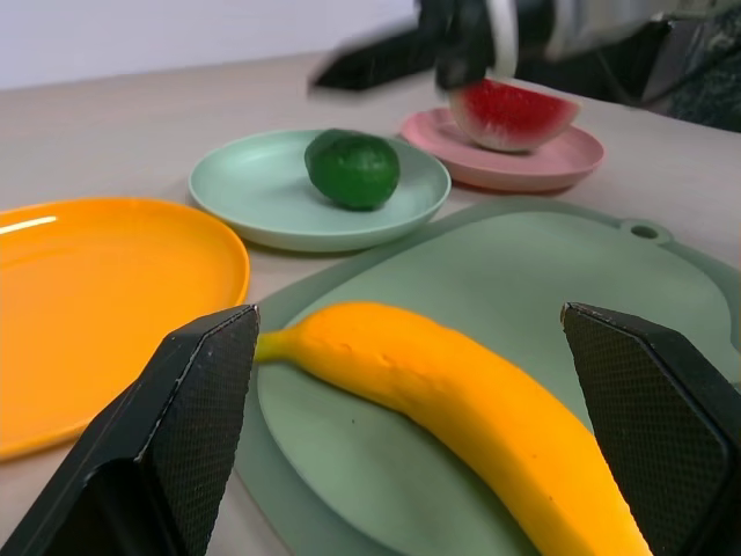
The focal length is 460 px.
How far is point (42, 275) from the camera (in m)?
0.259
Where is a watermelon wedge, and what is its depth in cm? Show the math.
Location: (507, 118)
Opposite edges: (450, 104), (560, 132)
Span in the image = √((560 - 450)² + (132 - 104)²) = 114 px
True span ≈ 10.9 cm
Distance from the camera = focal length × true span / span in the image = 460 × 10.9 / 114 = 44.0 cm
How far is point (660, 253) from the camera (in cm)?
30.9
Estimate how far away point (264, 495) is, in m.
0.158
